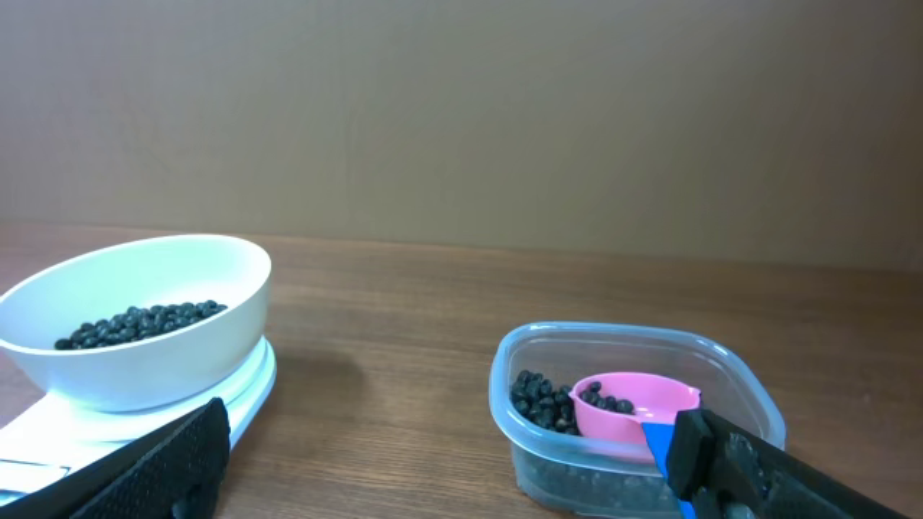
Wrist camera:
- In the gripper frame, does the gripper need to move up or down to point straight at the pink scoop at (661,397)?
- Down
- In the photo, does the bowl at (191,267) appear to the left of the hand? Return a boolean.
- True
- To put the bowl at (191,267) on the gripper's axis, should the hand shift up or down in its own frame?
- Down
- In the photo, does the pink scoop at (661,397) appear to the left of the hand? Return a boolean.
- False
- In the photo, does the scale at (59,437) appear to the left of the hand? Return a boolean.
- True
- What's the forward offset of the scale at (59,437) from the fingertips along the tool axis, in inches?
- Roughly 5.9 inches
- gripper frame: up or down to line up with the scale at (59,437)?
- Down
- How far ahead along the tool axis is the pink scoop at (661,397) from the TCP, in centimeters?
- Roughly 17.2 centimeters
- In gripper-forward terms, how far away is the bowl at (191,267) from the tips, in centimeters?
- Roughly 28.5 centimeters
